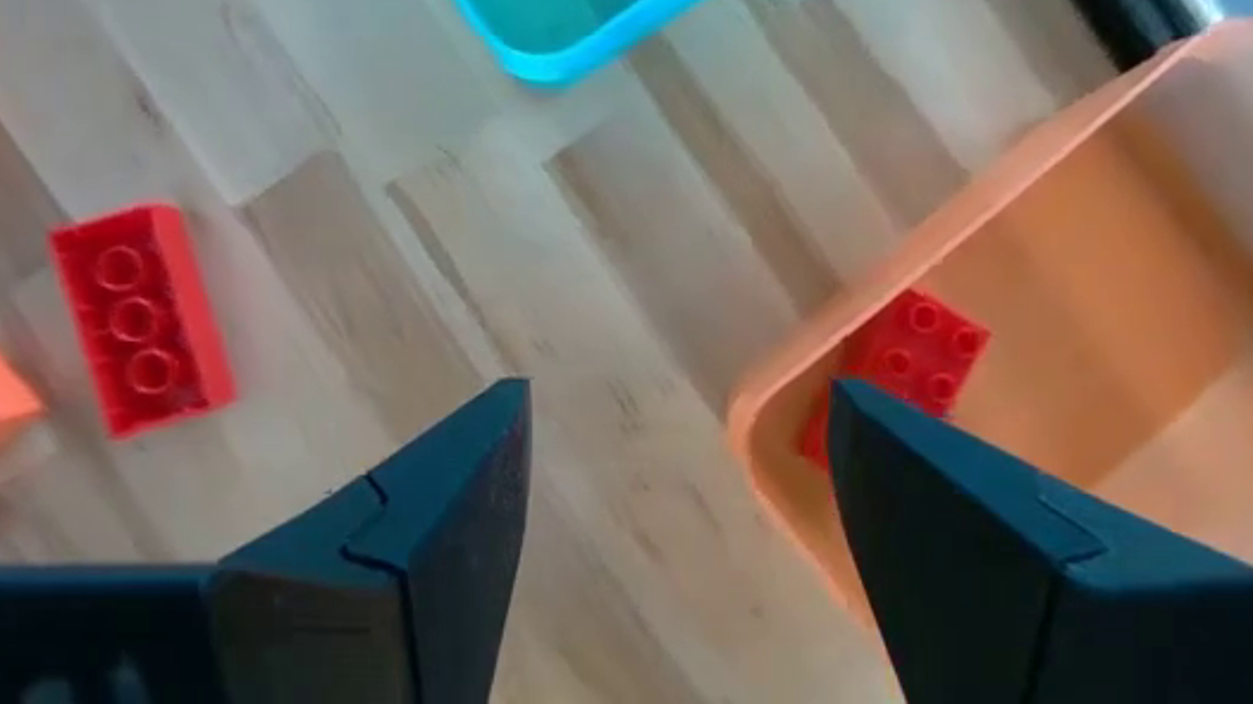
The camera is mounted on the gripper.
Question: A hand reaching in from which edge of the photo is less likely to knock the translucent orange bin at x=1149, y=246, left or right?
Answer: left

Question: When the red block at x=125, y=254 is dragged toward the photo's centre, which side of it trails, left or right?
Answer: left

Question: Someone facing the camera is told to glance toward the translucent orange bin at x=1149, y=246. With 12 o'clock straight ahead, should they glance nearer 9 o'clock or 3 o'clock?
Answer: 9 o'clock

